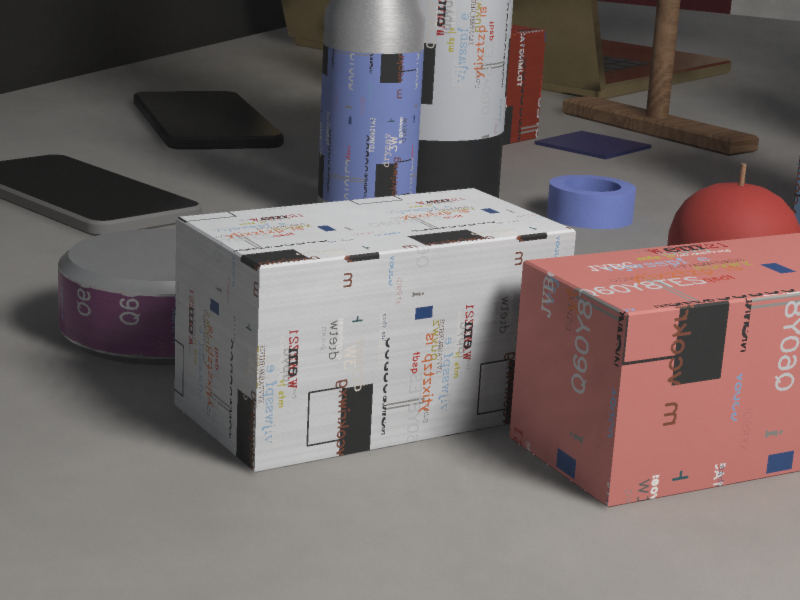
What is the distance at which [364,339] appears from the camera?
1.768 ft

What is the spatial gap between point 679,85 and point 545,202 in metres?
0.459

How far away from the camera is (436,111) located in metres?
0.865

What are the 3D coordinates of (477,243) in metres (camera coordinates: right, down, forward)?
(0.027, -0.020, 0.552)

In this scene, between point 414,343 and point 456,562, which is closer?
point 456,562

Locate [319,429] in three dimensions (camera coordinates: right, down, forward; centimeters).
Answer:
(-2.8, 4.4, 54.0)

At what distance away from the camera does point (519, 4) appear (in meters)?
1.240

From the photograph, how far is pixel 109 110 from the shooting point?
3.625 feet

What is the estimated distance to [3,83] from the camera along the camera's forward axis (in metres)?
1.161

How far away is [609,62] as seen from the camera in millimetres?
1345

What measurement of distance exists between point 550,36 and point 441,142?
39.8 centimetres

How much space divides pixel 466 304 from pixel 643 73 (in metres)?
0.791

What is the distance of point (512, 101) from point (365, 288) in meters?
0.545

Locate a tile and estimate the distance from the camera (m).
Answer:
[593, 144], 1.066 m

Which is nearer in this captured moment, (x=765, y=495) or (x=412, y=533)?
(x=412, y=533)

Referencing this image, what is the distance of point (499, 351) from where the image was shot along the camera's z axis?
1.876 feet

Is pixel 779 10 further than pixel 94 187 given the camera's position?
Yes

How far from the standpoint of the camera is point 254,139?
100.8 centimetres
